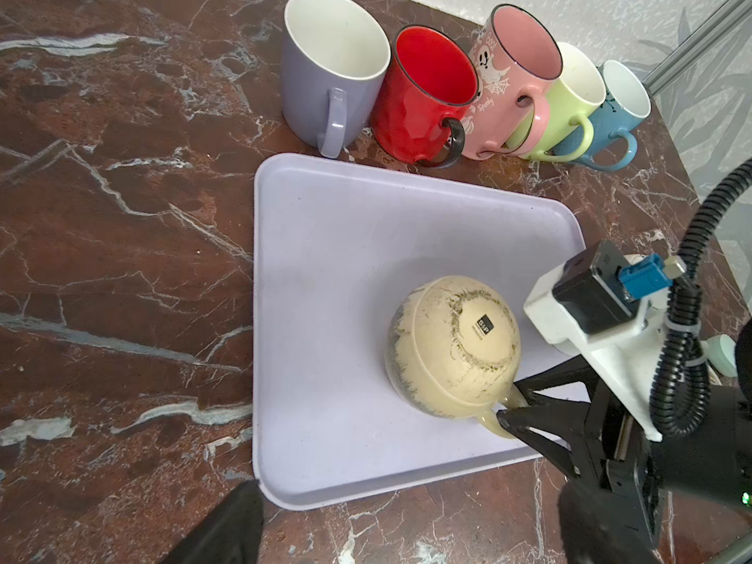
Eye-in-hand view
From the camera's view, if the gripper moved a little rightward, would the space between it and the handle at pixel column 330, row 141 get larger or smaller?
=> Larger
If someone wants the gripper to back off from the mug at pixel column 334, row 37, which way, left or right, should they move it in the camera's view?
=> Right
